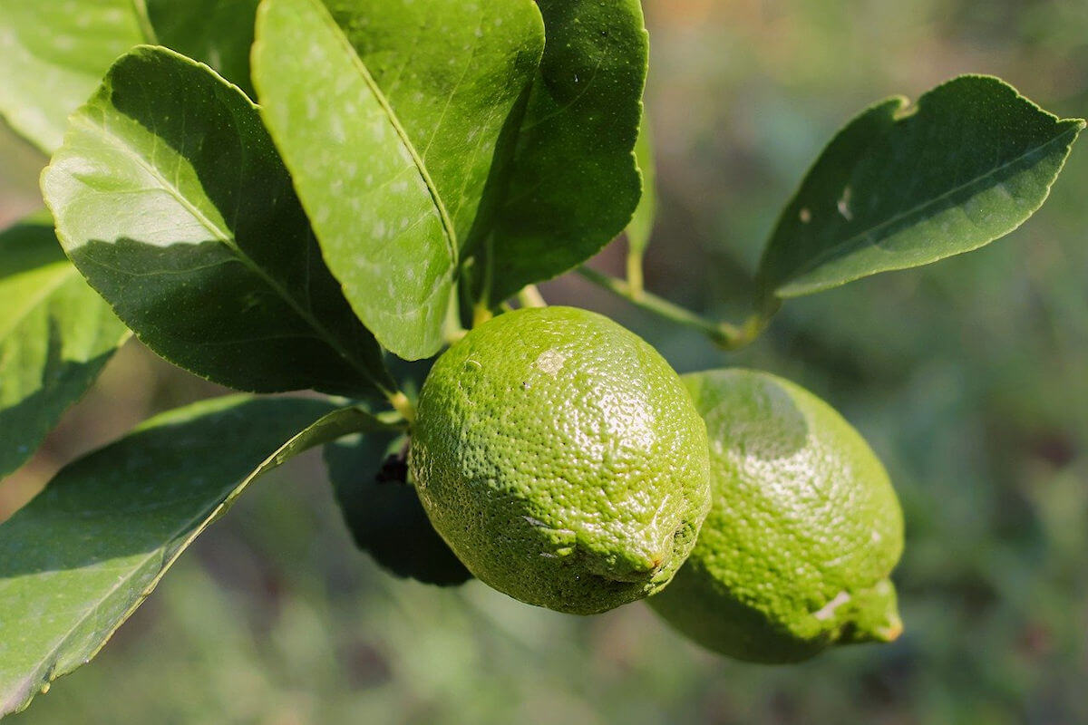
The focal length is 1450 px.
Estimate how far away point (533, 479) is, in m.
0.231
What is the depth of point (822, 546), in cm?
27.2
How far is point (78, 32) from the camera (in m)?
0.302
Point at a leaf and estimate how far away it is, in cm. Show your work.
Location: (202, 233)
Edge pixels: (94, 96), (353, 396)
Span in the image = √((353 - 94)² + (396 - 96)²) = 396 px
True span ≈ 6.7 cm
Depth = focal length · true span / span in the image = 1450 · 6.7 / 396 = 24.5 cm
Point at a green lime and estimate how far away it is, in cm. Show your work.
Location: (561, 459)
Edge pixels: (463, 339), (664, 584)
Span in the image = √((664 - 463)² + (584 - 339)²) = 317 px
True span ≈ 5.2 cm
Depth = focal length · true span / span in the image = 1450 · 5.2 / 317 = 23.8 cm
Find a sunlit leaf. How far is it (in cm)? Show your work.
Location: (916, 185)
Edge pixels: (760, 265), (1079, 120)
Span in the image = √((1079 - 760)² + (265 - 120)²) = 350 px
True span ≈ 6.8 cm
Depth = focal length · true span / span in the image = 1450 · 6.8 / 350 = 28.2 cm
